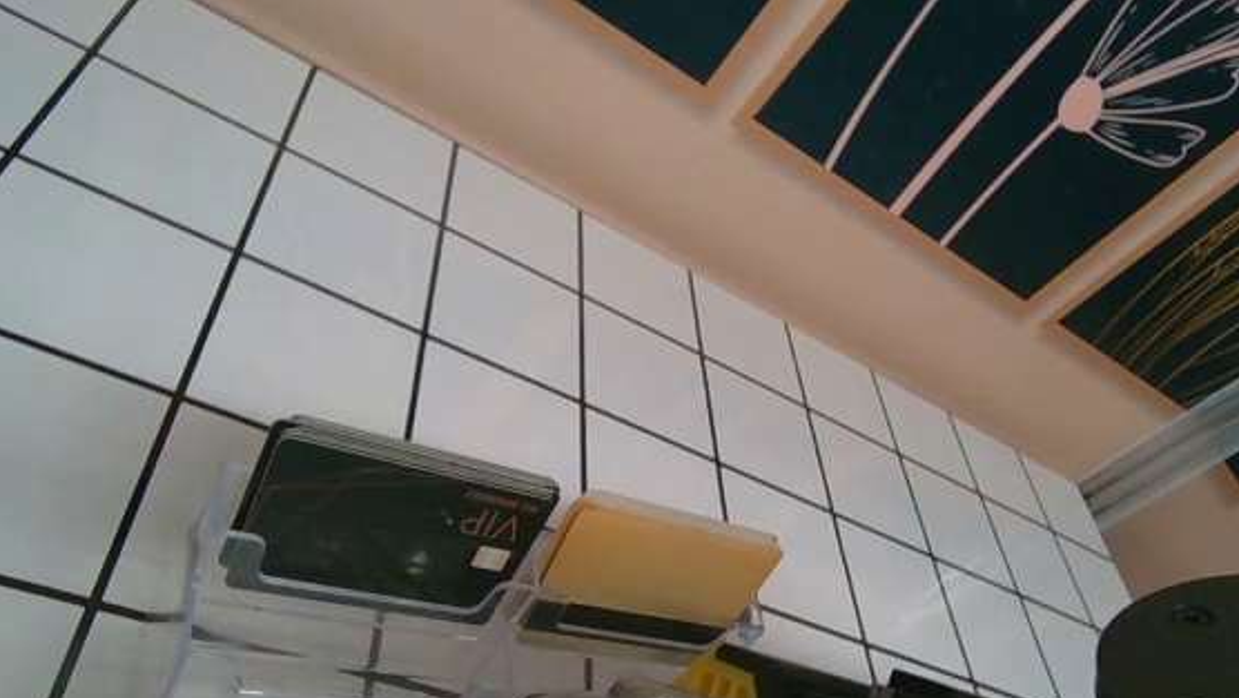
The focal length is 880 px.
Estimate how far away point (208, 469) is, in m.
0.349
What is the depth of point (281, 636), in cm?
32.5
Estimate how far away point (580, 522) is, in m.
0.284
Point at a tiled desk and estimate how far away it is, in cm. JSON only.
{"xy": [90, 262], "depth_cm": 37.4}
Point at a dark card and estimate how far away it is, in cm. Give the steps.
Pixel: (400, 518)
Edges: (243, 495), (520, 564)
Apparent span = √((520 − 243)² + (564 − 495)²) = 285 px
Physical span ≈ 8.6 cm
Distance from the camera = focal length × physical span ÷ apparent span = 880 × 8.6 ÷ 285 = 26.6 cm
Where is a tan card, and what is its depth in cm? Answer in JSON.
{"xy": [636, 563], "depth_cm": 29.9}
